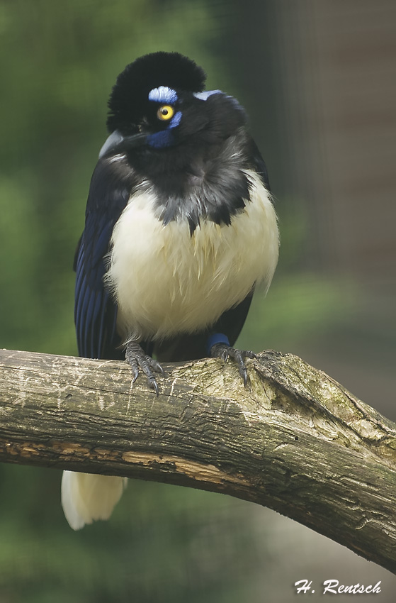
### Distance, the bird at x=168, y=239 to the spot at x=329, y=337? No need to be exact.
About 201mm.

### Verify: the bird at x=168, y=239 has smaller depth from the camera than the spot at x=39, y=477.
Yes.

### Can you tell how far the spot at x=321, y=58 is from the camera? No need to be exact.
Approximately 712mm.

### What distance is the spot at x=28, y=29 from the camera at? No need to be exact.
Estimated at 698mm.

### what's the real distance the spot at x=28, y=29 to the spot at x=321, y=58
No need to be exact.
Around 193mm.

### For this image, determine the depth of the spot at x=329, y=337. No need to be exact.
Close to 706mm.

